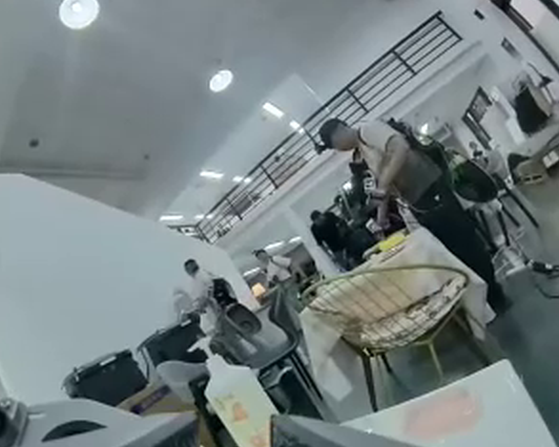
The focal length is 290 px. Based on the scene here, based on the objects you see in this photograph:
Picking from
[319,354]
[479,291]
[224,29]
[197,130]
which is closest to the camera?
[479,291]

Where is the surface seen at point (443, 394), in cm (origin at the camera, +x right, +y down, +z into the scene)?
(29.2, 27.8, 41.6)

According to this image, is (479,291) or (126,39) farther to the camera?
(126,39)

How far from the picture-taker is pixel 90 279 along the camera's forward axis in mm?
2591

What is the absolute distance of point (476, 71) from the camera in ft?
17.148

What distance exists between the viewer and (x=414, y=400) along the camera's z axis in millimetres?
447

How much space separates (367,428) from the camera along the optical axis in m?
0.446

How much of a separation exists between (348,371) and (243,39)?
6.032m

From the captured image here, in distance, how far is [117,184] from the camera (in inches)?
242.73

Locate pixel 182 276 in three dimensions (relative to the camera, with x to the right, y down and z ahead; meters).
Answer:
(-1.410, 0.745, 3.978)

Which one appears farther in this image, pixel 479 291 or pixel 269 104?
pixel 269 104

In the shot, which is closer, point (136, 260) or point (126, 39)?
point (136, 260)

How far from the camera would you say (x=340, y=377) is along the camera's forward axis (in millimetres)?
1142

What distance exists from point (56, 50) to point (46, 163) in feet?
7.832

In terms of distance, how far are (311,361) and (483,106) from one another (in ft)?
22.795

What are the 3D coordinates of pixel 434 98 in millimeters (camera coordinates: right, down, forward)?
(3118, -2560, 5512)

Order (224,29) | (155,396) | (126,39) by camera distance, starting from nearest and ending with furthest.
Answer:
(155,396) → (126,39) → (224,29)

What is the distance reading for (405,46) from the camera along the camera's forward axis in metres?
5.543

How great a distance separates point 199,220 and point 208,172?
1.283 meters

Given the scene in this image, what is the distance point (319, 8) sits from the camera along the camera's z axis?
5473 mm

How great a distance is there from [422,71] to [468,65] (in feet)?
3.019

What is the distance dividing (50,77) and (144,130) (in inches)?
86.35

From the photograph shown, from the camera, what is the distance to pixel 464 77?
17.323 ft
